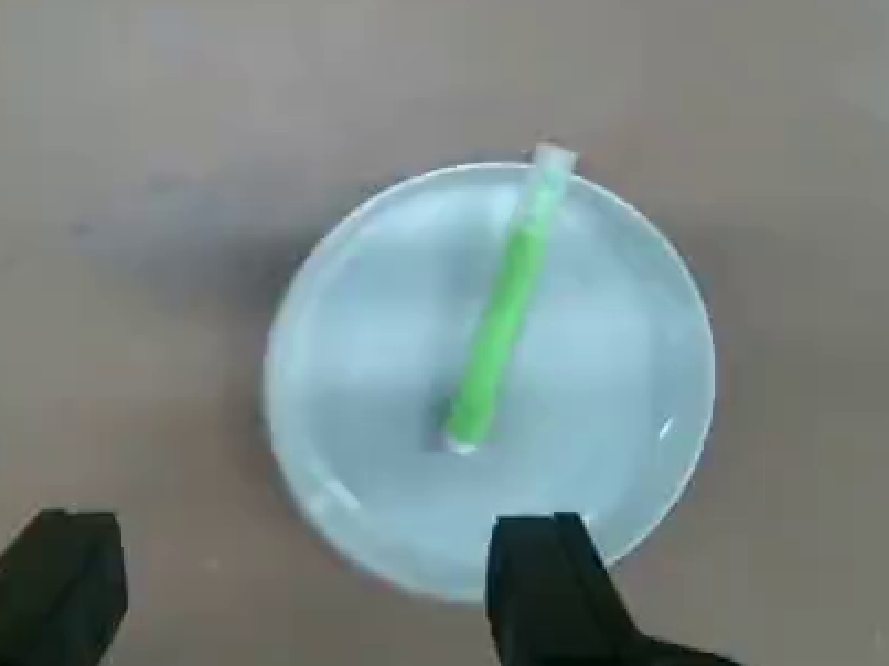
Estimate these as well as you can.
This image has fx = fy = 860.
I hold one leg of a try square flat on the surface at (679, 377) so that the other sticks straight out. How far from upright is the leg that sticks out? 18 deg.
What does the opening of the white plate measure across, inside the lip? 17.5 centimeters.
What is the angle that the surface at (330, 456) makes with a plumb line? 80 deg.
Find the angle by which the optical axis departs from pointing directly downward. 13 deg.
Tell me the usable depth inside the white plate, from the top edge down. 1.1 centimeters.
